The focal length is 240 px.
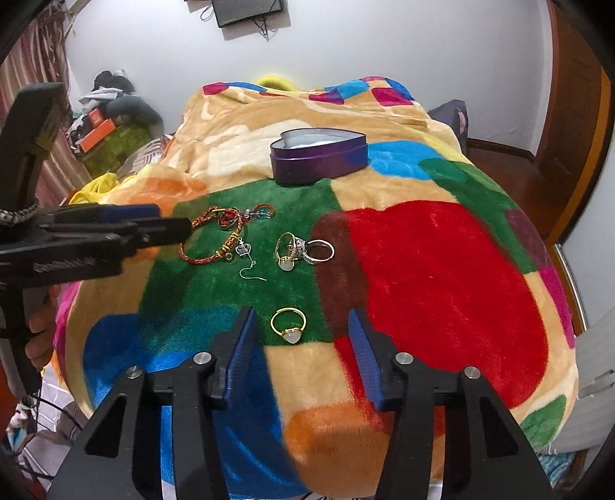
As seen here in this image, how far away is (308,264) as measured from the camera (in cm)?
14.9

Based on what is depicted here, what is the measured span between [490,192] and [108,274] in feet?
1.053

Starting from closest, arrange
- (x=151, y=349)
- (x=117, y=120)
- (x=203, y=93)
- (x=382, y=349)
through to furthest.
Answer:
(x=382, y=349) → (x=151, y=349) → (x=203, y=93) → (x=117, y=120)

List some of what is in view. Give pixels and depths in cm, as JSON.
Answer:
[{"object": "pale stone", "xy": [292, 336], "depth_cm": 11.5}, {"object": "colourful fleece blanket", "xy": [442, 269], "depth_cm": 12.7}, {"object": "loose earring hook", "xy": [244, 249], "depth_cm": 16.3}]

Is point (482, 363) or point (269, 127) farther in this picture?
point (269, 127)

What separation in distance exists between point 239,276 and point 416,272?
0.109 meters

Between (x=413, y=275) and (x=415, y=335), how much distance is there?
0.037 m

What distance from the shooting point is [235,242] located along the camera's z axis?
16.9 centimetres

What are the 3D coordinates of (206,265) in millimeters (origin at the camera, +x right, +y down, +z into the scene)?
(-65, 8, 158)

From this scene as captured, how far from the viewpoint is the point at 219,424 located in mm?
83

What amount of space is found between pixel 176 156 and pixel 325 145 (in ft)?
0.895

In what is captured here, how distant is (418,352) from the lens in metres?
0.103

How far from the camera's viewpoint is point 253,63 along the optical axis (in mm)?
1078

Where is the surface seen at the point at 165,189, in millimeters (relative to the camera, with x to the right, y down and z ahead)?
(-163, -79, 248)

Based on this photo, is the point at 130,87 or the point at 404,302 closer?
the point at 404,302

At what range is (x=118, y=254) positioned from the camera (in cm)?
8.8

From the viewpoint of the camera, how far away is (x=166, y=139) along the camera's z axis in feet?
2.980

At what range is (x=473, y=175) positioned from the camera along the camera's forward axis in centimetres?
20.7
